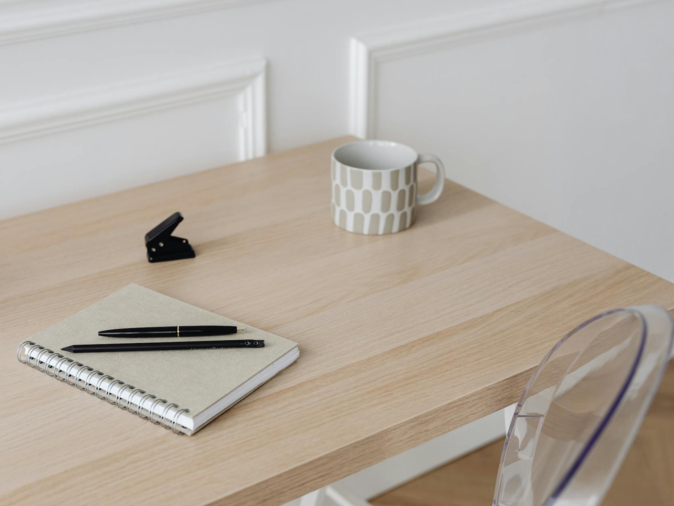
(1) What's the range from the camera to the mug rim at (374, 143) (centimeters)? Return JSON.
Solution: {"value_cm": 116.0}
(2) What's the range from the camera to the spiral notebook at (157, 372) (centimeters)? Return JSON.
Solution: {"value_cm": 88.1}
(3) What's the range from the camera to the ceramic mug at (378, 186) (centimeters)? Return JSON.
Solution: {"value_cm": 107.6}
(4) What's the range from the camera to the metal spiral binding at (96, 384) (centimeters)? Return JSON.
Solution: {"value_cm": 87.0}
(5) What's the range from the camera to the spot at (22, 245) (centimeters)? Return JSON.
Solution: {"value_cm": 108.3}
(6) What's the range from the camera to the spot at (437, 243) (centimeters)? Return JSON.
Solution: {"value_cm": 108.0}
